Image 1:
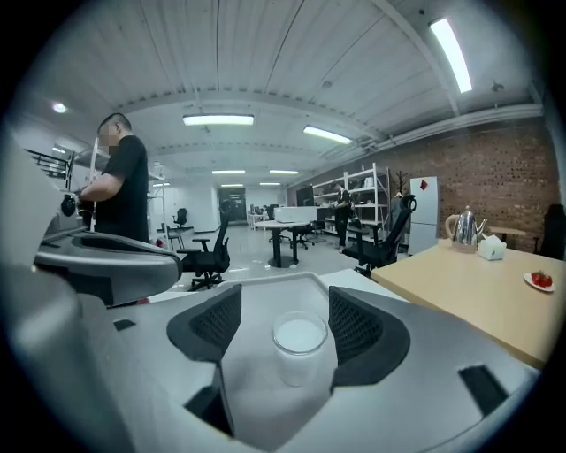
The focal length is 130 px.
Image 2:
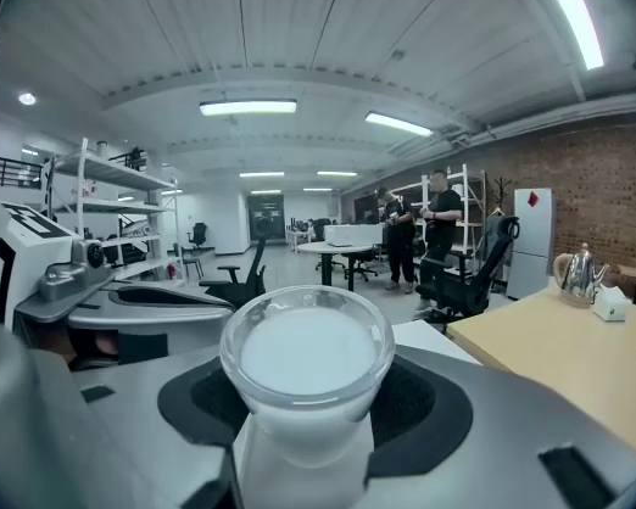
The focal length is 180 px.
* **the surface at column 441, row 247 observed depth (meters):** 1.8
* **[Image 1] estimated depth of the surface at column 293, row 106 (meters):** 1.8
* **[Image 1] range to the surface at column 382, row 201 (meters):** 3.0
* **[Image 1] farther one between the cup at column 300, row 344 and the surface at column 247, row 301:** surface at column 247, row 301
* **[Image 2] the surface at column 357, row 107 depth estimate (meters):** 2.4
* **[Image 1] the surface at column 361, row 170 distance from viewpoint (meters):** 3.6
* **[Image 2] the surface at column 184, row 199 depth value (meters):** 5.4
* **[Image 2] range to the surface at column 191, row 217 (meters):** 5.6
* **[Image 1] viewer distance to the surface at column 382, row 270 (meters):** 0.4
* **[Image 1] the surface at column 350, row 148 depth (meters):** 3.2
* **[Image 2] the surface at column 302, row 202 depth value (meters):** 5.8
